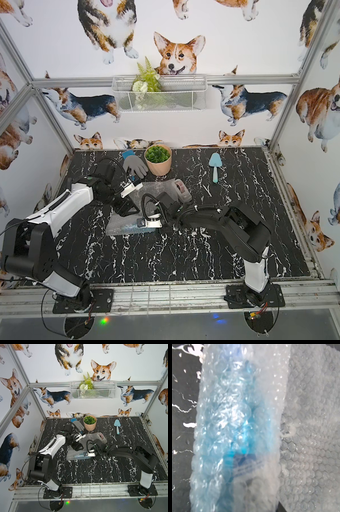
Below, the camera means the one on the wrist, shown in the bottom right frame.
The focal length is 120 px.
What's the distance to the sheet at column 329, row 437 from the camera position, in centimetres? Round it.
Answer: About 18 centimetres
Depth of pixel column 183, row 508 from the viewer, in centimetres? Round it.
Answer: About 8 centimetres
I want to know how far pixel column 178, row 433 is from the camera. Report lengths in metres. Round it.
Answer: About 0.09 metres
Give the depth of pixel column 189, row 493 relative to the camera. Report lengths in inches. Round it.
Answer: About 4 inches
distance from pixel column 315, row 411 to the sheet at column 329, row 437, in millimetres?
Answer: About 42 millimetres
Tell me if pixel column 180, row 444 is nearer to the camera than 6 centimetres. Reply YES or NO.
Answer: NO
